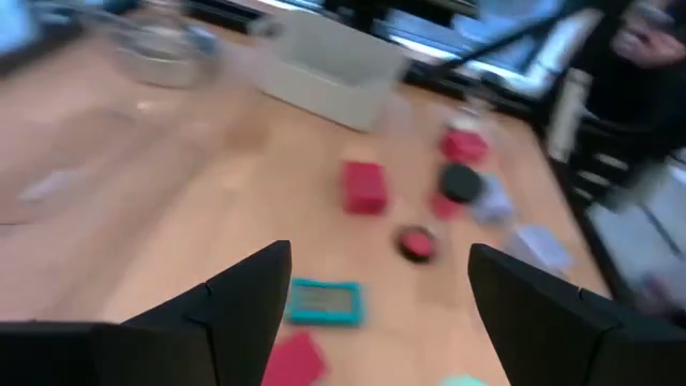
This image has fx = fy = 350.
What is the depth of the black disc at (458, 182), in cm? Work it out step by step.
Physical size ≈ 3.5 cm
Endpoints: (441, 174), (479, 193)
Size in pixels = sqrt((479 - 441)^2 + (193 - 174)^2) = 42 px
Distance = focal length * physical size / size in pixels = 350 * 3.5 / 42 = 29.2 cm
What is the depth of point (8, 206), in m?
0.280
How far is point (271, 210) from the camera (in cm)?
34.8
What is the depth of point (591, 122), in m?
0.650
